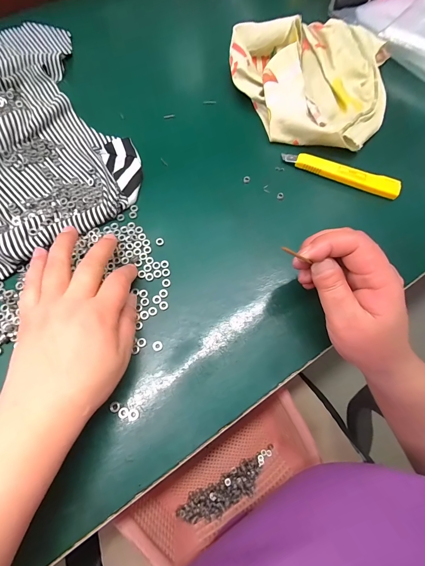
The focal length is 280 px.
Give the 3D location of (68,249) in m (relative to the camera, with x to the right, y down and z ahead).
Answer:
(-0.116, -0.027, 0.227)

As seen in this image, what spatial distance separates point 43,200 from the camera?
289 mm

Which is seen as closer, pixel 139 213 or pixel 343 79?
pixel 139 213

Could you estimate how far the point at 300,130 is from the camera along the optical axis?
1.038ft

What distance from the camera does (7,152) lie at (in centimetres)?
31.1

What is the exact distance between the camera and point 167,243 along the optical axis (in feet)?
0.931

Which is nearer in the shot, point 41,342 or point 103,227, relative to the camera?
point 41,342

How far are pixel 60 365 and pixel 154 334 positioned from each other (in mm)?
84

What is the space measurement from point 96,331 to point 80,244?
4.47 inches

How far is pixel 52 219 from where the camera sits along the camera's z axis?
0.275 m

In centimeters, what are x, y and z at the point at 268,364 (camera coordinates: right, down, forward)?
(4.8, 7.1, 24.2)

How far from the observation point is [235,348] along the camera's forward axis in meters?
0.247

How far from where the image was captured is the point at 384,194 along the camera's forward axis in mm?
305

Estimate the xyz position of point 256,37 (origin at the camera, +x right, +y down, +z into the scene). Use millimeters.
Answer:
(52, -295, 338)

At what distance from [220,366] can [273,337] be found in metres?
0.053

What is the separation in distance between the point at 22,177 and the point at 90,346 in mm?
229

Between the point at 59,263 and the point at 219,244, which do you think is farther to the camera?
the point at 219,244

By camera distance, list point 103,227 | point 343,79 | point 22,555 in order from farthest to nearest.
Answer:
point 343,79
point 103,227
point 22,555

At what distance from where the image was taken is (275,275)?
27.2 cm

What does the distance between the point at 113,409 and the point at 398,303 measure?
0.228 meters

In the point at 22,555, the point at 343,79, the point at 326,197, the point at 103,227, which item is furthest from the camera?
the point at 343,79

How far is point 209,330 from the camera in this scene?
254 mm

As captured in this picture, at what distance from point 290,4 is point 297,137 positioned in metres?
0.324
